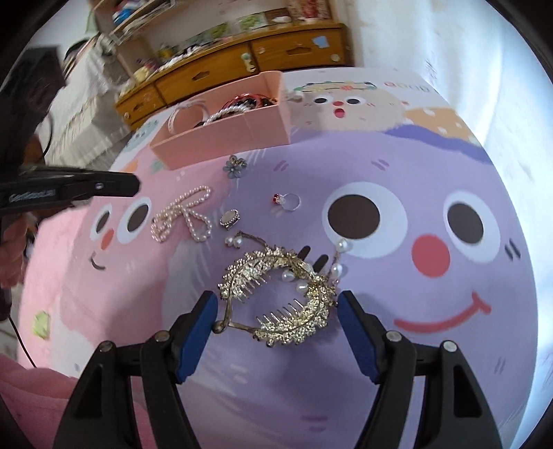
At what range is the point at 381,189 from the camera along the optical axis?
157 millimetres

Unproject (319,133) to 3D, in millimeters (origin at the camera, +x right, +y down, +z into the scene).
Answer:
(45, -113, 207)

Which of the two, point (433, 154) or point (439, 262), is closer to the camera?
point (439, 262)

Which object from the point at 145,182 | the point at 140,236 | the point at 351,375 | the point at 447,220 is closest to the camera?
the point at 351,375

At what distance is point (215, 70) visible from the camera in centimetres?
63.2

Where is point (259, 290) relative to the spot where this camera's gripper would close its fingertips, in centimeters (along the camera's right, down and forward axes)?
(-1.4, 0.0, 1.1)

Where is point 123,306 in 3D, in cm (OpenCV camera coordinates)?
(-16.1, 7.2, 17.0)

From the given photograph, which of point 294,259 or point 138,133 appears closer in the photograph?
point 294,259

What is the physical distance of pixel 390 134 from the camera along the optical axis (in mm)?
184

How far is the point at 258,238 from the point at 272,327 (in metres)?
0.069

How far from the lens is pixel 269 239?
0.529ft

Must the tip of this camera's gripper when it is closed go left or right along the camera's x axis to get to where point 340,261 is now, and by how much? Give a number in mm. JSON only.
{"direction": "right", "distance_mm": 42}

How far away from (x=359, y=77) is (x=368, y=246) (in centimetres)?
32.0

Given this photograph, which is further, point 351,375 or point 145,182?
point 145,182

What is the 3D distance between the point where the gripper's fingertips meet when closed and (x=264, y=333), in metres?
0.025

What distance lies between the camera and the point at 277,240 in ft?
0.521

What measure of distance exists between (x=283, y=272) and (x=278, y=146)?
13.9 centimetres

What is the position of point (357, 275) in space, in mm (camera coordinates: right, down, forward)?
(53, 25, 132)

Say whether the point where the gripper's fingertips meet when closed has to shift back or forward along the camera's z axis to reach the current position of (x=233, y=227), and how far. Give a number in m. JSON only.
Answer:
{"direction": "forward", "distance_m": 0.046}

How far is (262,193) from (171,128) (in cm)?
17.8

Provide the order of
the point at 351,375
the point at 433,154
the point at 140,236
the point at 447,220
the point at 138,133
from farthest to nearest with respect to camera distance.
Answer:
the point at 138,133 > the point at 140,236 > the point at 433,154 > the point at 447,220 > the point at 351,375

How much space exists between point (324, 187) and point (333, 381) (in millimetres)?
146

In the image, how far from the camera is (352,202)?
0.158 meters

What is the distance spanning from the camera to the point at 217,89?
0.835 ft

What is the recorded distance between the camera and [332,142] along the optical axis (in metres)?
0.195

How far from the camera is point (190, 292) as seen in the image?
0.157 m

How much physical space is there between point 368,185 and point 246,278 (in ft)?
0.401
